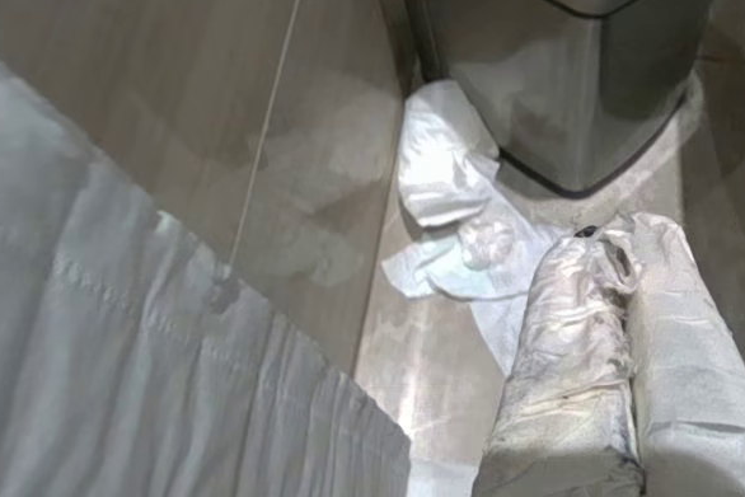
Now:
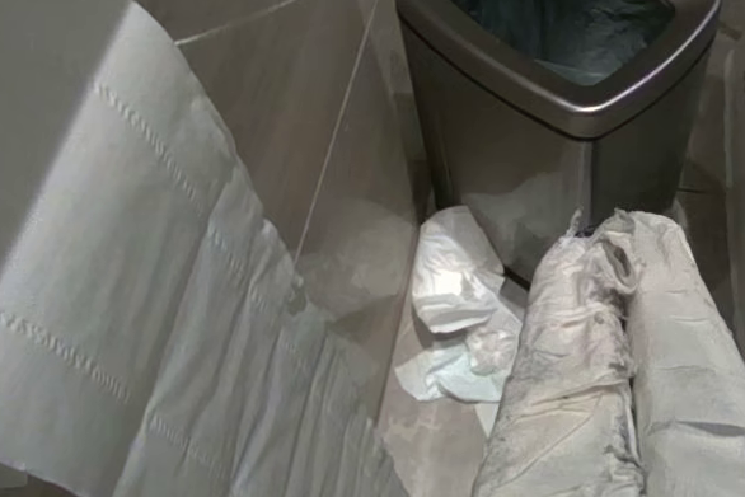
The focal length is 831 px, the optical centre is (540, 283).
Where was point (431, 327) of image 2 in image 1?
[420, 219]
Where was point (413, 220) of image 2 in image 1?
[397, 94]
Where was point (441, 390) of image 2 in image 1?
[432, 287]
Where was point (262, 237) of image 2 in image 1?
[157, 237]
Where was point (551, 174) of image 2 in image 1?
[552, 43]
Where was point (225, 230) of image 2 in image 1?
[88, 256]
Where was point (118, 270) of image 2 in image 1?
out of view
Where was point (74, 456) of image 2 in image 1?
out of view
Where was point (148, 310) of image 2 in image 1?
out of view
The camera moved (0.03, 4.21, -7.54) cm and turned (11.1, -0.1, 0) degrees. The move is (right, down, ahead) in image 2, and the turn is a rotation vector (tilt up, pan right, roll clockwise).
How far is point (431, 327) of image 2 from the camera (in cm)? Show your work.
Match in image 1: (420, 219)
Lens distortion: small
With the camera's turn undone = (420, 219) rotated by (-11.1, 0.1, 0) degrees = (421, 381)
Disparity in y = 381 - 327 = 54 px
Pixels from centre = 381 - 283 = 98 px
Depth = (focal length * move down - pixels from centre * move ahead) / disparity = (831 * 4.21 - 98 * (-7.54)) / 54 = (3498.51 - (-738.92)) / 54 = 4237.43 / 54 = 78.5 cm
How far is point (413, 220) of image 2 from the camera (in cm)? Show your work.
Match in image 1: (397, 94)
Lens distortion: small
With the camera's turn undone = (397, 94) rotated by (-11.1, 0.1, 0) degrees = (402, 258)
Disparity in y = 258 - 220 = 38 px
Pixels from centre = 258 - 283 = -25 px
Depth = (focal length * move down - pixels from centre * move ahead) / disparity = (831 * 4.21 - (-25) * (-7.54)) / 38 = (3498.51 - 188.5) / 38 = 3310.01 / 38 = 87.1 cm
